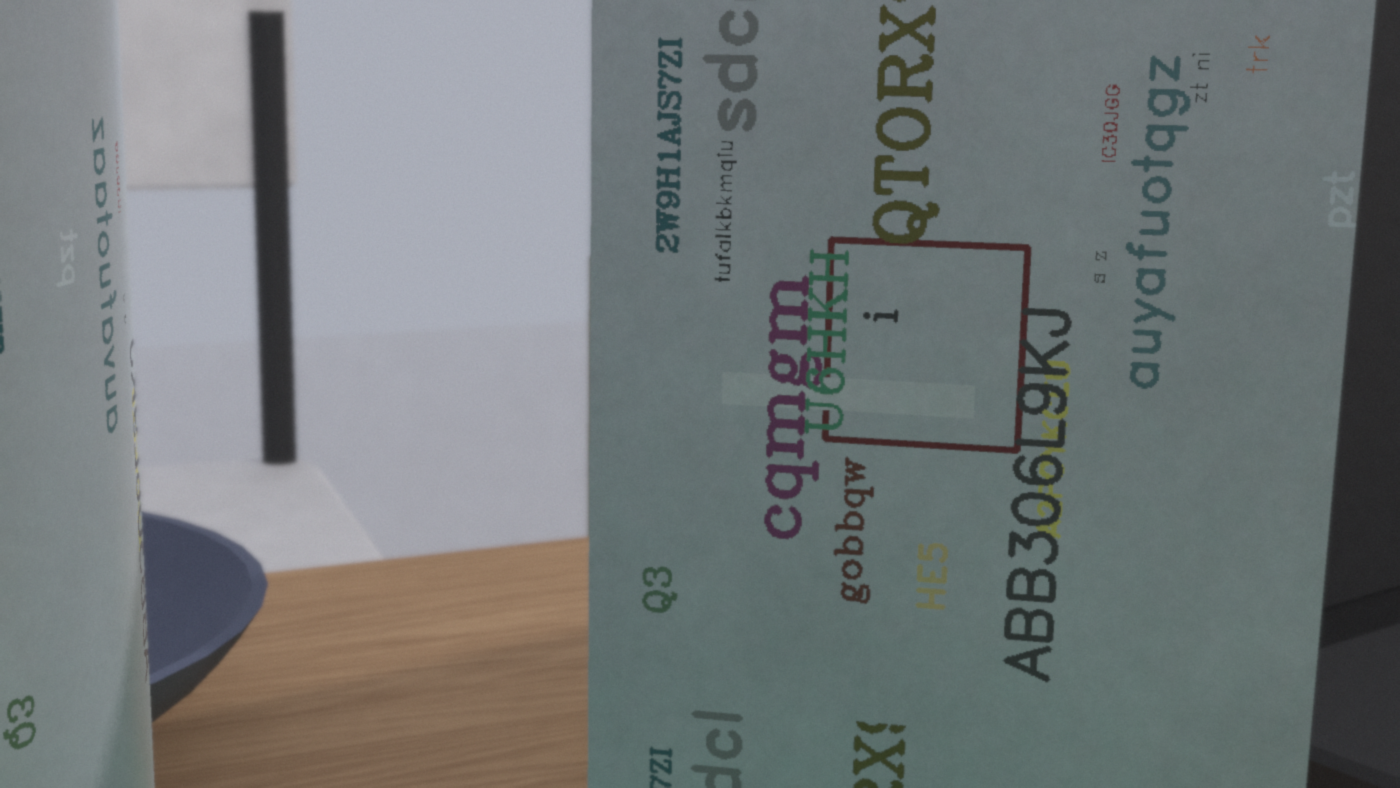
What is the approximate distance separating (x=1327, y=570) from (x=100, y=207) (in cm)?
29.0

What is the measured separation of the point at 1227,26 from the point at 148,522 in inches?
10.52

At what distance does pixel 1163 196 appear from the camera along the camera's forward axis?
0.228 m

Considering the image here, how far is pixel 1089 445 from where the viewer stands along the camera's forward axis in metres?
0.236

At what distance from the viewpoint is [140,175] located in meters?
1.410

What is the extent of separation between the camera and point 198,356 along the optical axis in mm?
4418

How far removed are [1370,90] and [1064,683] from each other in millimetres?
209

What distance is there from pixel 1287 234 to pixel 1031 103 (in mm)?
35

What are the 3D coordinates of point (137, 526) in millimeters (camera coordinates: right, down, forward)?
(-59, 14, 192)

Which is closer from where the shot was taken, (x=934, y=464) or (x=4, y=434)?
(x=4, y=434)

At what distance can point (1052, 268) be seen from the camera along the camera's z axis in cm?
23.3

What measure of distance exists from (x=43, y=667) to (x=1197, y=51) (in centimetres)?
15.0

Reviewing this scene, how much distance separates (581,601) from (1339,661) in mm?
176

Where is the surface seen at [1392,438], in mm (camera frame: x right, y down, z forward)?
(152, 10, 401)

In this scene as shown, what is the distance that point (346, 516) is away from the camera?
1.333 meters

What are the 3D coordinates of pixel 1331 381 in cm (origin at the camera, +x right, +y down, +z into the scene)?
(7.9, -0.2, 22.9)

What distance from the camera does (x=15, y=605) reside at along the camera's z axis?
0.166m

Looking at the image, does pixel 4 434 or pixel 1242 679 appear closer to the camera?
pixel 4 434

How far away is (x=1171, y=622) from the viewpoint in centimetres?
23.8

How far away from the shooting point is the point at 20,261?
0.535 feet
